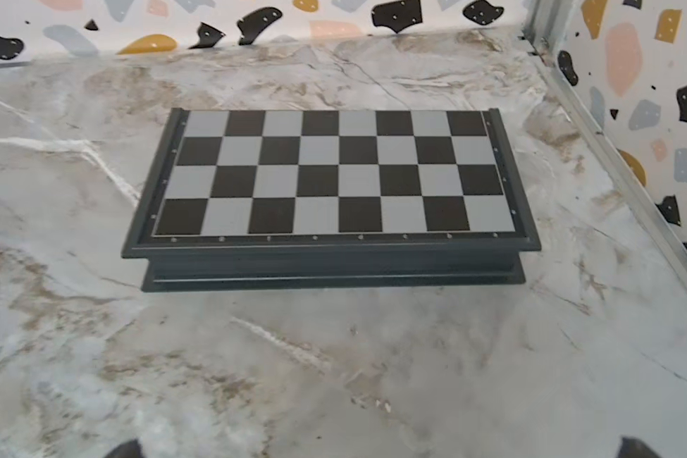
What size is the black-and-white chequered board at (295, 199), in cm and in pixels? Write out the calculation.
Actual size ≈ 24.3 cm
Edges: (142, 199), (525, 199)
Size in pixels = 525 − 142 = 383 px
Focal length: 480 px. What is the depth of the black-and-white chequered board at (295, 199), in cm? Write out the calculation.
Distance from the camera = focal length × actual size ÷ size in pixels = 480 × 24.3 ÷ 383 = 30.5 cm
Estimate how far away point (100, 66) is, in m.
0.441
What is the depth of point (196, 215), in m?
0.292
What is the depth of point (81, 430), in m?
0.247
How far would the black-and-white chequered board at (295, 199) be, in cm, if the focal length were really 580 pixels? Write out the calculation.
Distance from the camera = focal length × actual size ÷ size in pixels = 580 × 24.3 ÷ 383 = 36.8 cm
